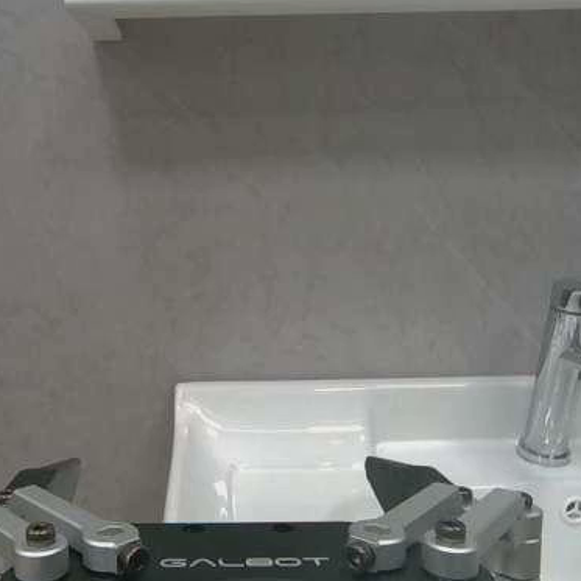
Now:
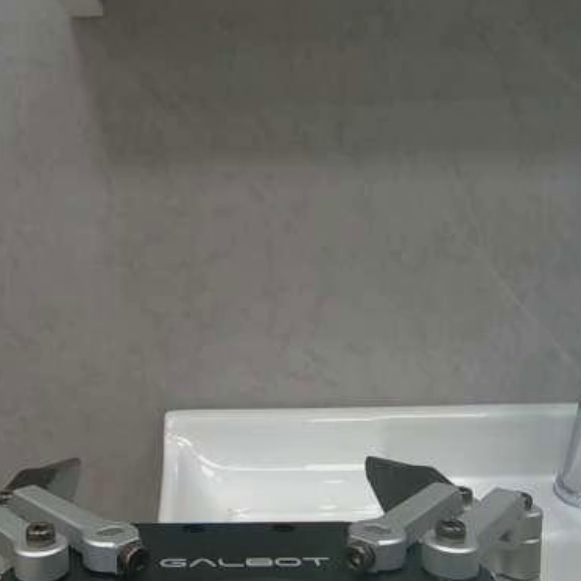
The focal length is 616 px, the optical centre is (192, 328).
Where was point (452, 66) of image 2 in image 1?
[423, 81]
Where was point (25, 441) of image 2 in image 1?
[52, 411]
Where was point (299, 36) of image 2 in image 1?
[291, 56]
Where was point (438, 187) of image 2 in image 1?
[413, 186]
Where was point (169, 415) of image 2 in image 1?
[178, 386]
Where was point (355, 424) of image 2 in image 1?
[342, 393]
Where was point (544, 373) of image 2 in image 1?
[509, 348]
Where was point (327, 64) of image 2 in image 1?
[315, 80]
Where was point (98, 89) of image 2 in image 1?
[118, 102]
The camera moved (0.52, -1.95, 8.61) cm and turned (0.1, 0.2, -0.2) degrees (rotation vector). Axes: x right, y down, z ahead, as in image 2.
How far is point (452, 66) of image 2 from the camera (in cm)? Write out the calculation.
In image 1: (423, 81)
Lens distortion: small
Corrected for the turn = (423, 81) rotated by (-0.1, -0.2, 0.2) degrees = (421, 83)
Parallax in x = 421 - 452 = -31 px
Pixels from centre = 421 - 192 = 229 px
Depth = (focal length * move right - pixels from centre * move ahead) / parallax = (616 * 0.52 - 229 * 8.61) / (-31) = (320.32 - 1971.69) / (-31) = -1651.37 / (-31) = 53.3 cm
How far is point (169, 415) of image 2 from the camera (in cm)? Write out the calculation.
In image 1: (178, 386)
Lens distortion: small
Corrected for the turn = (178, 386) rotated by (-0.1, -0.2, 0.2) degrees = (176, 387)
Parallax in y = 387 - 415 = -28 px
Pixels from centre = 387 - 328 = 59 px
Depth = (focal length * move down - pixels from centre * move ahead) / parallax = (616 * (-1.95) - 59 * 8.61) / (-28) = (-1201.2 - 507.99) / (-28) = -1709.19 / (-28) = 61.0 cm
